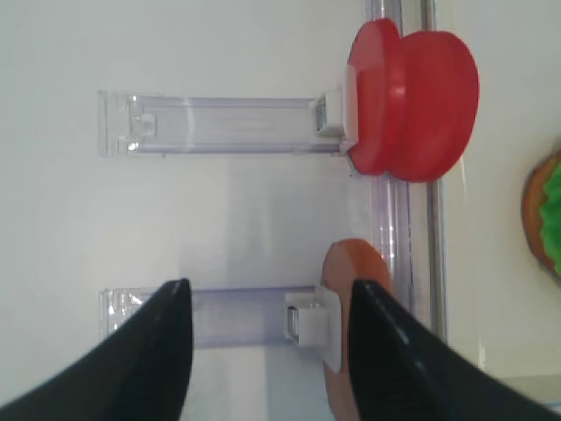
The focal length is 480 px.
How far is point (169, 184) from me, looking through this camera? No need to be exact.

Around 289 millimeters.

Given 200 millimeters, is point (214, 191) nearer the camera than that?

Nope

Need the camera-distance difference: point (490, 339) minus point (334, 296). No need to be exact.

By about 65 millimeters.

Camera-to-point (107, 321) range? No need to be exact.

Estimated at 281 millimeters.

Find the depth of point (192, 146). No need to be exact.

I'd say 292 millimeters.

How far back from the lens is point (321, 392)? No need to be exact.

The depth is 298 millimeters.

